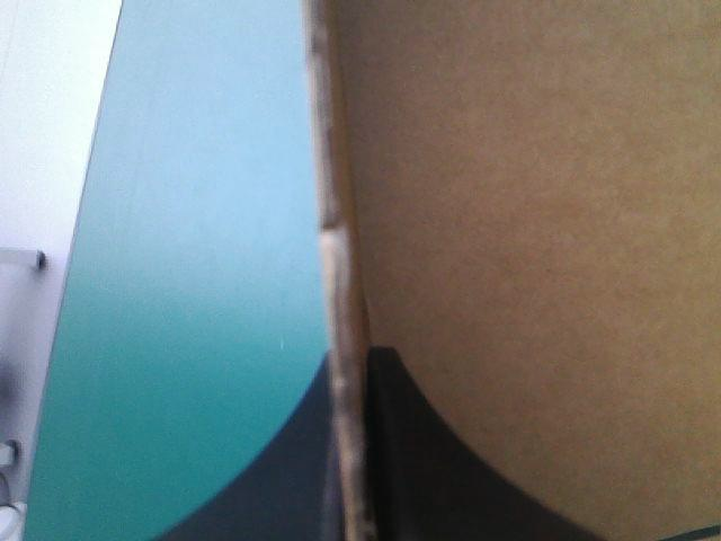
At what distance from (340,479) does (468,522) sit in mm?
18

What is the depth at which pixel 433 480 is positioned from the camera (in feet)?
0.231

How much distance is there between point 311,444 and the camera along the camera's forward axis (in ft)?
0.264

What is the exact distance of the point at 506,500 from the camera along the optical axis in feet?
0.214

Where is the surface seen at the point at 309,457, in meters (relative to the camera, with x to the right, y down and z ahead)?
(-0.006, 0.030, 0.077)

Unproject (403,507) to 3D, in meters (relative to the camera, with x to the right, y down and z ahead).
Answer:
(0.005, 0.031, 0.065)

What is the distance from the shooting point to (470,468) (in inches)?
2.90

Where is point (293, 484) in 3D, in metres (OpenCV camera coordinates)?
(-0.008, 0.030, 0.070)

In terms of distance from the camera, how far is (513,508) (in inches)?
2.49

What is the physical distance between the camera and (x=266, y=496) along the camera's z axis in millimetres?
67

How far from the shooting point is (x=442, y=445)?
0.079m

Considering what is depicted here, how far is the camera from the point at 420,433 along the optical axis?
0.083 metres

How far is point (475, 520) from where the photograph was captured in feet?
0.200
